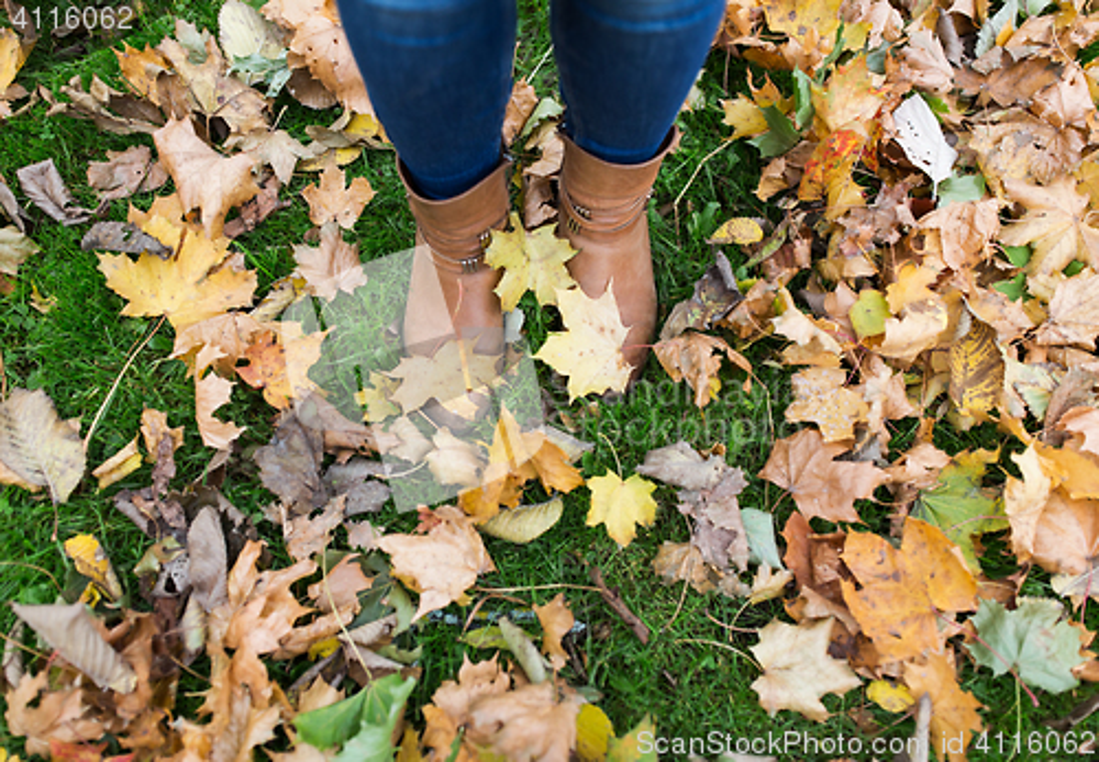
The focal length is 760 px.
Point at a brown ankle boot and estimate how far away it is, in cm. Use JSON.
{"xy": [614, 236], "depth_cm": 69.1}
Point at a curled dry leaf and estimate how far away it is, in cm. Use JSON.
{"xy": [820, 475], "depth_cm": 69.1}
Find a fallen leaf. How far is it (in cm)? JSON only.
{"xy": [179, 282], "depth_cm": 74.9}
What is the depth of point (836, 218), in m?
0.775
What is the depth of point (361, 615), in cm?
64.7
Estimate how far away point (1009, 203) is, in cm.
78.6
